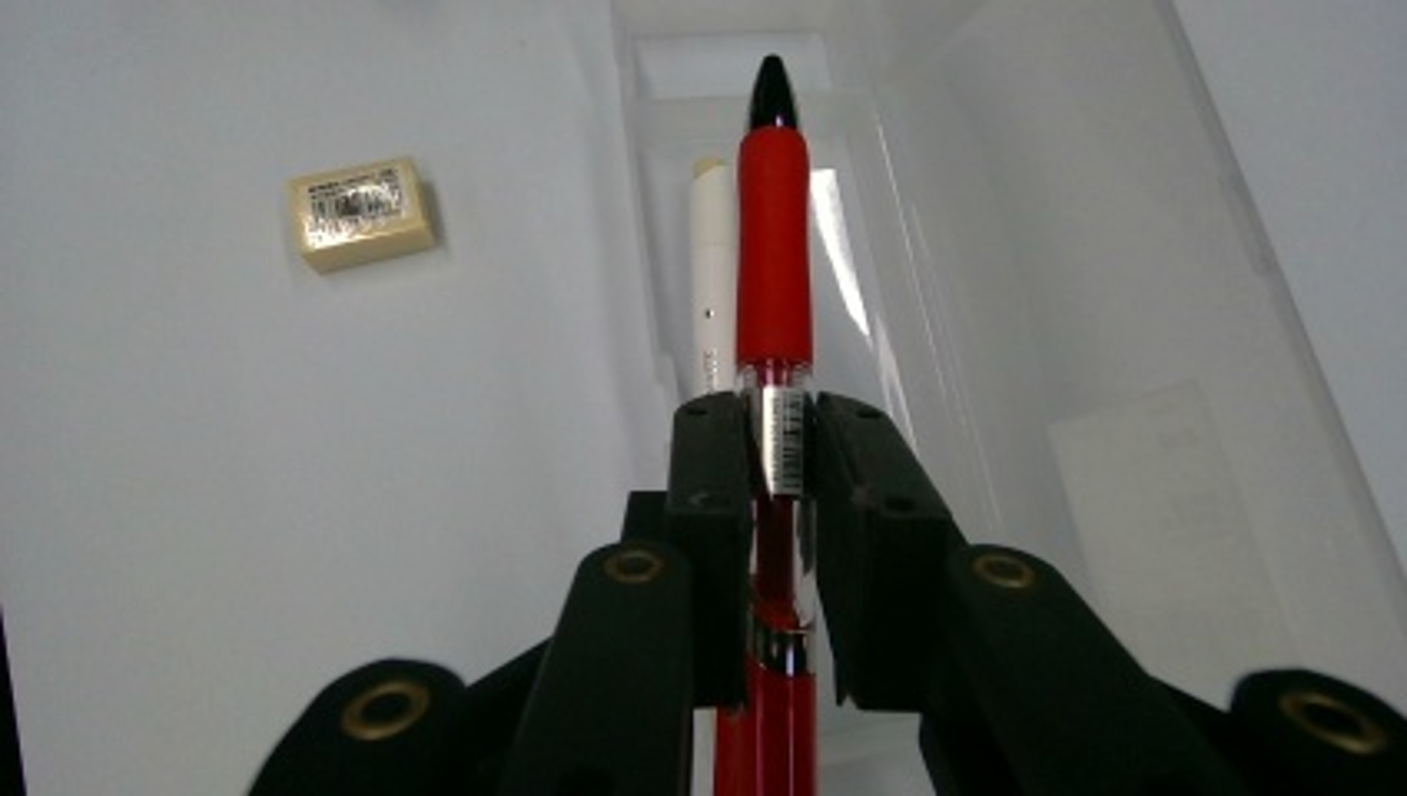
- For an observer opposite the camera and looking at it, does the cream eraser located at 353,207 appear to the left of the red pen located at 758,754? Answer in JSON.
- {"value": "no"}
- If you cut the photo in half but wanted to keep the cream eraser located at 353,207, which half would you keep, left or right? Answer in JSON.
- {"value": "left"}
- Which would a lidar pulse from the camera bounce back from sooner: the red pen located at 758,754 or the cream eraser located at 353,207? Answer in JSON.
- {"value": "the red pen"}
